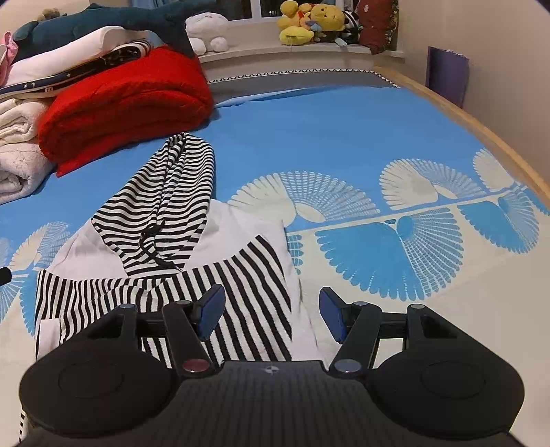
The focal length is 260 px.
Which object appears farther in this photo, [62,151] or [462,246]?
[62,151]

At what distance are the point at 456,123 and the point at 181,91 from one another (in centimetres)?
88.3

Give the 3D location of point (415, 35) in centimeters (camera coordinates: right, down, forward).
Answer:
(71.3, -96.0, 89.5)

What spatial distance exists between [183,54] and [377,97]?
70.8 centimetres

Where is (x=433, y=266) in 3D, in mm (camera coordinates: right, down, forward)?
(244, 65, 336)

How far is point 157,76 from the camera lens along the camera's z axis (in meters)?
0.56

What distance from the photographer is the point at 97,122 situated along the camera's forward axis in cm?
57.1

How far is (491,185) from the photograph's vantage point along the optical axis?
1.494ft

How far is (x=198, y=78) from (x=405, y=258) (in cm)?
73.3

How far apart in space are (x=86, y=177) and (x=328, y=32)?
1263 mm

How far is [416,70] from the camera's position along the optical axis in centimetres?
101.2

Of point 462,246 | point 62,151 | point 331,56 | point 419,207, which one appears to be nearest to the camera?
point 462,246

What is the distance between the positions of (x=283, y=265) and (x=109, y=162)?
0.64 meters

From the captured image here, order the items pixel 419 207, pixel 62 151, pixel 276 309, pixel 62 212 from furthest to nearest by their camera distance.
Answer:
pixel 62 151 > pixel 62 212 > pixel 419 207 > pixel 276 309

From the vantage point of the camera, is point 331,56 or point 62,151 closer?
point 62,151

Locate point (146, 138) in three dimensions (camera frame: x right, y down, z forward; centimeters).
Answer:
(-39.4, -26.2, 68.9)

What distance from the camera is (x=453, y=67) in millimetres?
812

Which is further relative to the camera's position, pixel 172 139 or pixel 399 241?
pixel 172 139

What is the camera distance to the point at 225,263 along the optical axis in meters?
0.36

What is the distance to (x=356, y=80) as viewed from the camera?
96.6cm

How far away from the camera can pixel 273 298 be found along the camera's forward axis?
0.32m

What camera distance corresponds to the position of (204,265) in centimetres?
35.4

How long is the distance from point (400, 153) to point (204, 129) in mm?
544
